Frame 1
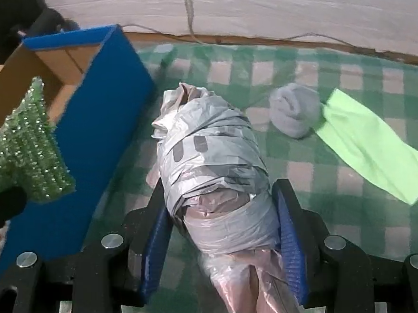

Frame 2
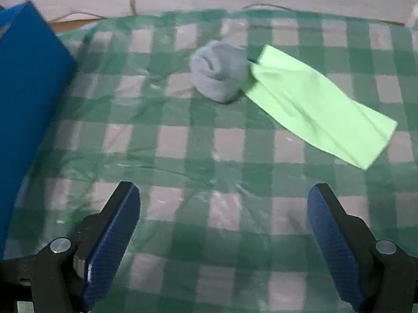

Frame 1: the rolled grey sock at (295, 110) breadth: 0.061 m
